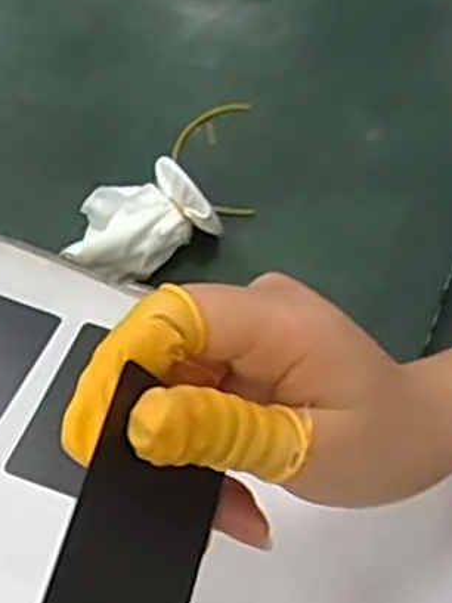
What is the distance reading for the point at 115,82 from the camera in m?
0.59

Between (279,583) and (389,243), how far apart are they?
8.79 inches

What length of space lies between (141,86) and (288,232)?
15.7 centimetres

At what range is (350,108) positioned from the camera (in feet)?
1.86

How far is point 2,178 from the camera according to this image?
555mm

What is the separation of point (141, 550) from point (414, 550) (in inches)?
5.97

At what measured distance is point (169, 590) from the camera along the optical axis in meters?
0.26

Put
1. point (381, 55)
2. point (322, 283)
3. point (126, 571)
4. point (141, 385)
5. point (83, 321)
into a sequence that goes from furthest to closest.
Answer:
point (381, 55)
point (322, 283)
point (83, 321)
point (126, 571)
point (141, 385)

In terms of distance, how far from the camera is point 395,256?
0.51m

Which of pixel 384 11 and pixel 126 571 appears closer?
pixel 126 571

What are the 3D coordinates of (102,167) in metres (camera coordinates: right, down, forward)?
(-0.078, -0.085, 0.554)

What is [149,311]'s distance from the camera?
231 millimetres

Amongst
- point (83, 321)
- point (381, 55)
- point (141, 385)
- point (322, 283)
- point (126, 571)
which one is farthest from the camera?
point (381, 55)

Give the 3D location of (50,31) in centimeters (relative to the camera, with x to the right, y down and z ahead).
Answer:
(-12.5, -19.3, 62.0)

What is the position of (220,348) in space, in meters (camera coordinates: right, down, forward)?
(-0.001, 0.012, 0.237)

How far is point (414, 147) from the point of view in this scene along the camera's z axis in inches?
21.57

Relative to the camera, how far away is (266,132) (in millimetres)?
555

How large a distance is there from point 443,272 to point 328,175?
93 mm

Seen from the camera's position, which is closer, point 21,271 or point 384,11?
point 21,271

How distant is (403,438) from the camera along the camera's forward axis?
268 mm

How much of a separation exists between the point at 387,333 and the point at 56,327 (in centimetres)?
17.9

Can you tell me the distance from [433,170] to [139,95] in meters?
0.20

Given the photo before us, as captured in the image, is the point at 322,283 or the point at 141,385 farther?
the point at 322,283
